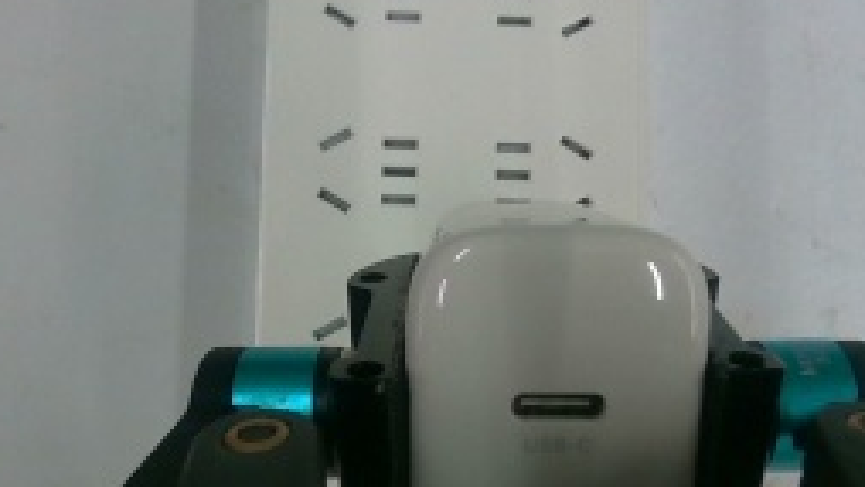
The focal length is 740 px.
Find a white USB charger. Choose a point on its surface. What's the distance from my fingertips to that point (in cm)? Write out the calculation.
Where the fingertips would meet: pixel (524, 399), depth ≈ 11.2 cm
White USB charger: pixel (549, 461), depth ≈ 8.7 cm
Forward = object depth - fingertip depth = 8.7 - 11.2 = -2.5 cm
Right of the fingertips ≈ 0.1 cm
Down from the fingertips ≈ 0.6 cm
Total distance = √(forward² + right² + down²) = √((-2.5)² + 0.1² + 0.6²) = 2.6 cm
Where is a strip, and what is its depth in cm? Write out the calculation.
Position in the image: (454, 103)
Edges: (263, 146), (645, 146)
Span in the image = 645 - 263 = 382 px
True span ≈ 8.6 cm
Distance = focal length · true span / span in the image = 740 · 8.6 / 382 = 16.7 cm
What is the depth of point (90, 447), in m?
0.186
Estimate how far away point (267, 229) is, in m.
0.162
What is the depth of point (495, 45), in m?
0.167
